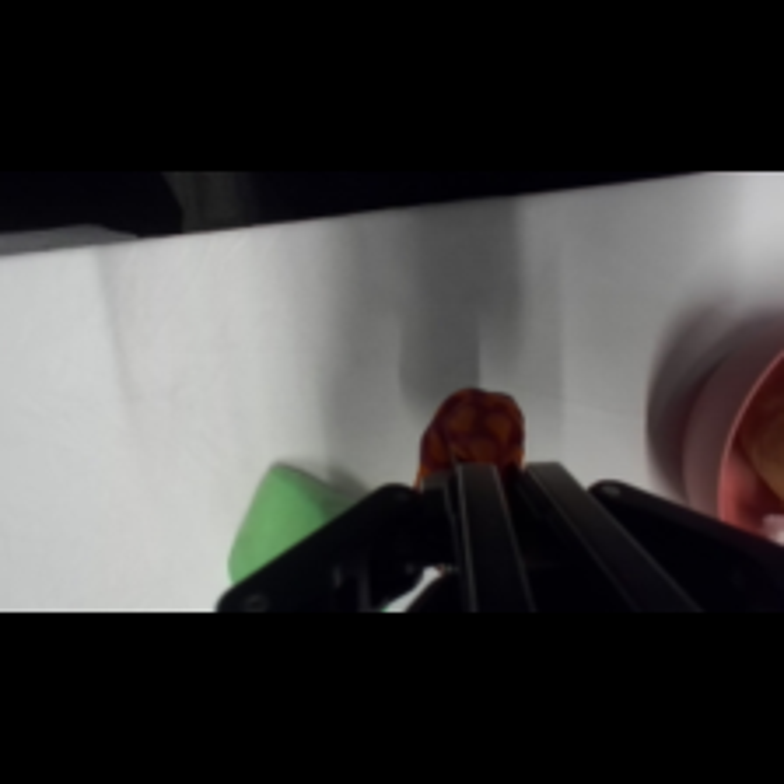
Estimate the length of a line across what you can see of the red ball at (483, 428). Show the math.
True size ≈ 3.7 cm
Edge pixels: (420, 441), (523, 420)
Size in pixels = √((523 − 420)² + (441 − 420)²) = 105 px
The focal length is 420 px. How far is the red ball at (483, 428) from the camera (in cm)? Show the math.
Distance from the camera = focal length × true size ÷ size in pixels = 420 × 3.7 ÷ 105 = 14.8 cm
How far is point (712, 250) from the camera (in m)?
0.233
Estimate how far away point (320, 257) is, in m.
0.234
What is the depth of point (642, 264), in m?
0.235
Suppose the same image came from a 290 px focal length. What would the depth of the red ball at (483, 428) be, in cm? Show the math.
Distance from the camera = focal length × true size ÷ size in pixels = 290 × 3.7 ÷ 105 = 10.2 cm
